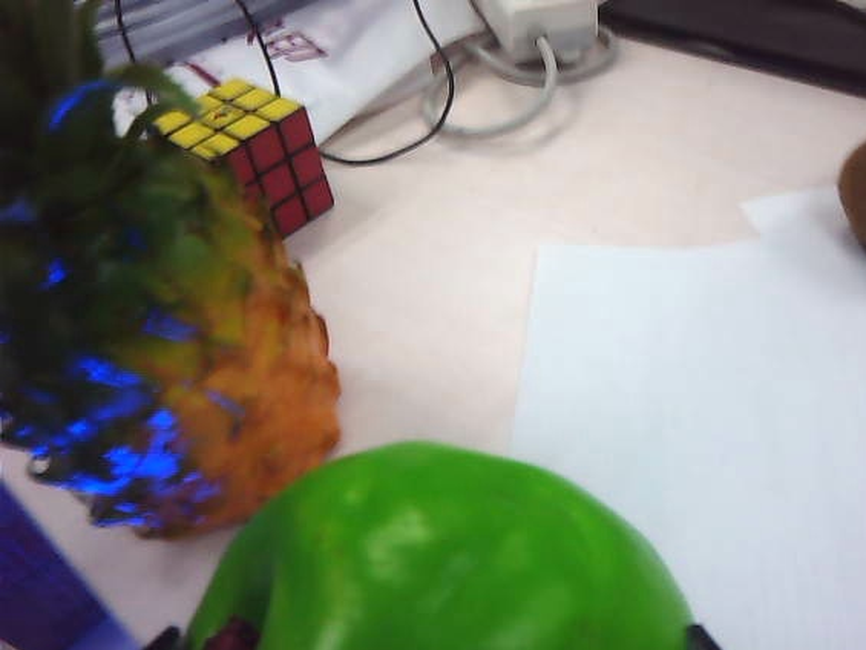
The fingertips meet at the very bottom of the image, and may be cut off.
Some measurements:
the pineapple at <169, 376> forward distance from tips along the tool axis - 8.9 centimeters
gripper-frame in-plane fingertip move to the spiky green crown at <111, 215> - Left: 8.6 centimeters, up: 2.5 centimeters
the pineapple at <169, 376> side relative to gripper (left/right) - Left
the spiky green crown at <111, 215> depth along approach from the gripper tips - 9.7 centimeters
